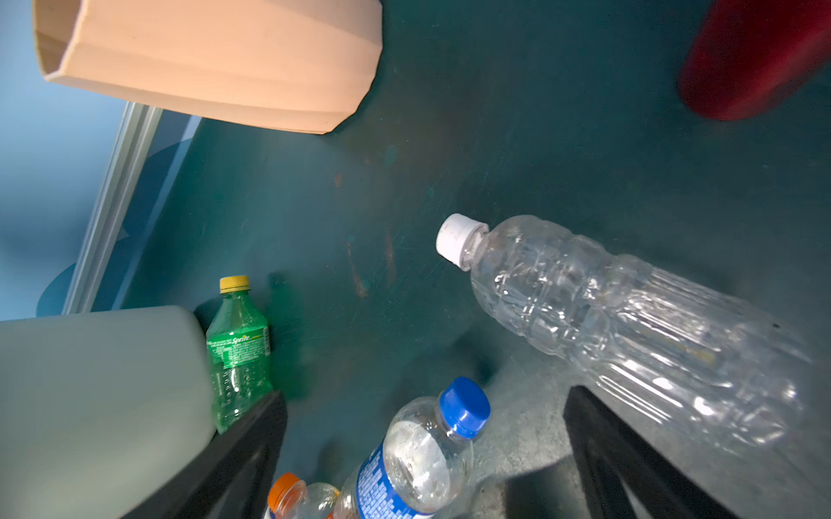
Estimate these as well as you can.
<question>Imagine a barrier running down the left edge of the frame. Which would be nearer to it sideways, the white cap @ (457, 229) or the green bottle @ (238, 330)?</question>
<answer>the green bottle</answer>
<question>If you push the yellow cap @ (232, 283) toward the centre of the photo, on which side of it are you, right or left?</question>
<answer>left</answer>
<question>If image x increased to the left instead, would the x of the yellow cap @ (232, 283) minus the x of the white cap @ (457, 229) be negative or positive?</question>
<answer>positive</answer>
<question>Because of the green bottle @ (238, 330), which side of the frame is the safe lane, left or right?</question>
<answer>right</answer>
